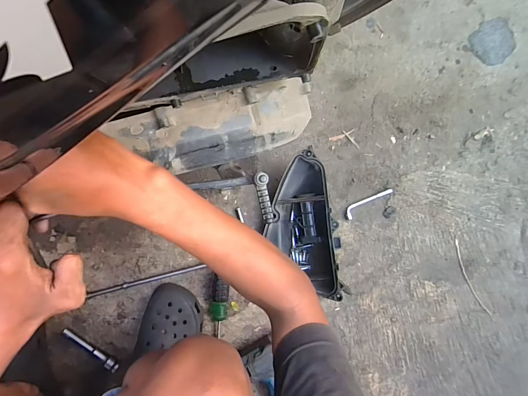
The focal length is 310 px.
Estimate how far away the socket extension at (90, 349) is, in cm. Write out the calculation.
Opposite edges: (64, 328), (117, 369)
Actual size ≈ 13.1 cm
Apparent size = sqrt((117 - 64)^2 + (369 - 328)^2) = 67 px
Depth = focal length * actual size / apparent size = 310 * 13.1 / 67 = 60.6 cm
